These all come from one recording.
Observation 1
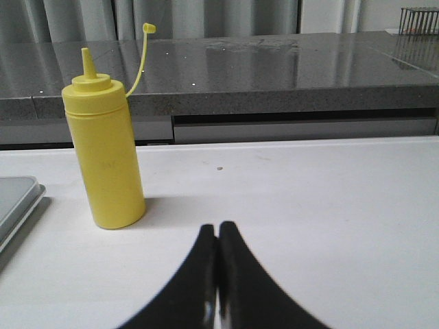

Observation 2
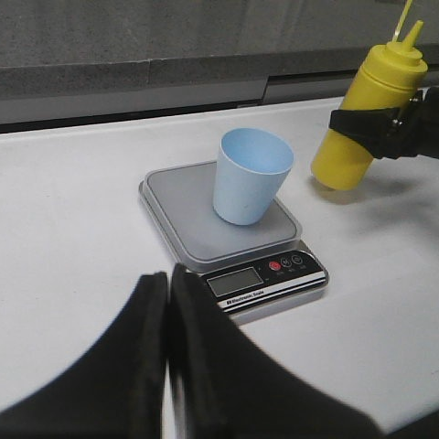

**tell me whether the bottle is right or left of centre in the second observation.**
right

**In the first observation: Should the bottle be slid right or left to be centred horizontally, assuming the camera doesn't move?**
right

